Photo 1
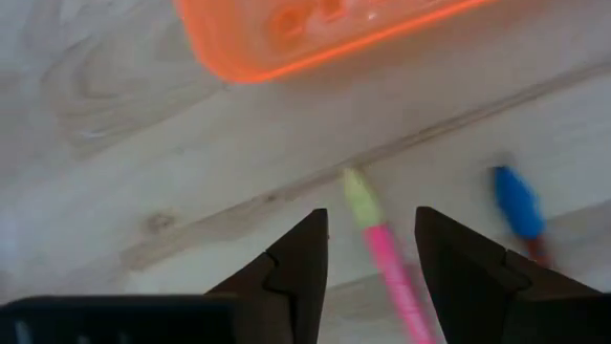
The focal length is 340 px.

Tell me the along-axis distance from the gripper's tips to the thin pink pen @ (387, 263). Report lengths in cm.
2.1 centimetres
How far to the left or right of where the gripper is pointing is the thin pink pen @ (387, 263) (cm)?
1.0 centimetres right
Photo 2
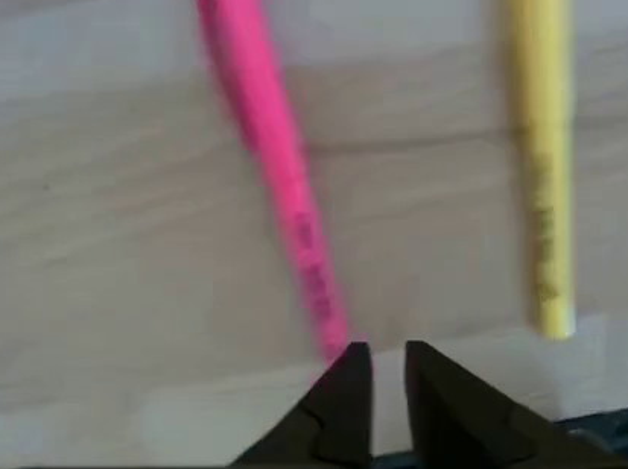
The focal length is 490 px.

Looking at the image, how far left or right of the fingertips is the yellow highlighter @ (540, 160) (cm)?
4.9 centimetres right
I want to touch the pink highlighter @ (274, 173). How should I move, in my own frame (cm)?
2.8 centimetres left, 3.3 centimetres up, 4.4 centimetres forward
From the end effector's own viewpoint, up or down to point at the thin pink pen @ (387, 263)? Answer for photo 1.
down
